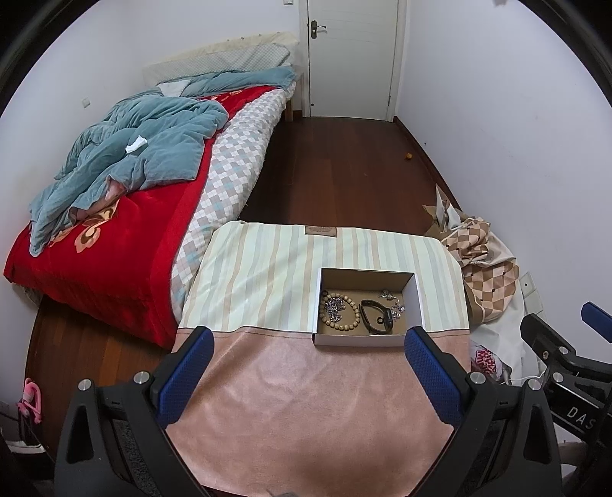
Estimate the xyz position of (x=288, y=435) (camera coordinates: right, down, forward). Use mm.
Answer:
(-31, 284, 300)

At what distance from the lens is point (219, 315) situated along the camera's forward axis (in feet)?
1.385

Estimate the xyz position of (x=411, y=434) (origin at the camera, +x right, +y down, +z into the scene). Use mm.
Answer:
(177, 297, 288)

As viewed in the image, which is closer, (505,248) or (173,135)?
(173,135)

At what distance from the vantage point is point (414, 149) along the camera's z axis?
1.671 m

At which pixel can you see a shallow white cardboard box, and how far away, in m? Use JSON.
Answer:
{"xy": [368, 339], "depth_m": 0.347}

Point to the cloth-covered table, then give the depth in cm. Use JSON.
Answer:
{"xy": [306, 413], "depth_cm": 32.4}

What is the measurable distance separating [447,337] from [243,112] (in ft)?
4.046

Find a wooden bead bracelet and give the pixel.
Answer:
[346, 326]

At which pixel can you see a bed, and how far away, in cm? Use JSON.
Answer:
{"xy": [125, 213], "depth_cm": 52.9}

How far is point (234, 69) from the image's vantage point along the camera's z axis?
147.1 cm

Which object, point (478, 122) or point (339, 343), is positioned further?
point (478, 122)

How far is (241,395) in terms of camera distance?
0.338 metres

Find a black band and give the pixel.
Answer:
(377, 317)

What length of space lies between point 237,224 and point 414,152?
1.730 metres

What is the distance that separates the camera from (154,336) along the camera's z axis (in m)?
0.540

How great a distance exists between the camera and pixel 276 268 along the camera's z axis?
0.482 m

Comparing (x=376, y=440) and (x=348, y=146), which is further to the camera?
(x=348, y=146)

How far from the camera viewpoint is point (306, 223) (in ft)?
3.888

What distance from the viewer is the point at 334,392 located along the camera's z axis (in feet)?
1.130

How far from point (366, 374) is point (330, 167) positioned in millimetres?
1388

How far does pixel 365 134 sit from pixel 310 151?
1.978 ft

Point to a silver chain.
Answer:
(332, 308)
